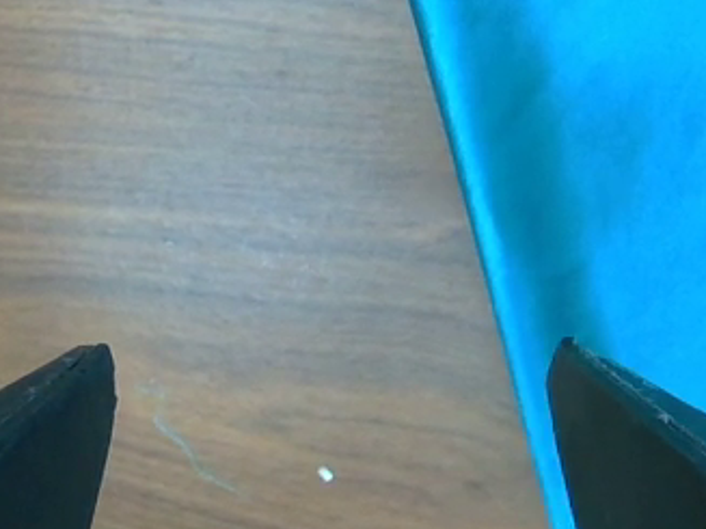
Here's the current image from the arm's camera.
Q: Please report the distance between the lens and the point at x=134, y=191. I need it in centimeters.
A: 29.7 cm
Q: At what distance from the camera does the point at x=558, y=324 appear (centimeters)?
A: 26.0 cm
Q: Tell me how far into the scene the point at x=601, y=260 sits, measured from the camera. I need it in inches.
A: 10.0 in
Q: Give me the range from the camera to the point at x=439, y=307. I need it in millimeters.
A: 274 mm
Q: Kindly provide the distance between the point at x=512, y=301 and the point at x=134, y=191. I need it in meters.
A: 0.136 m
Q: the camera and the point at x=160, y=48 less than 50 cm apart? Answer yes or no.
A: yes
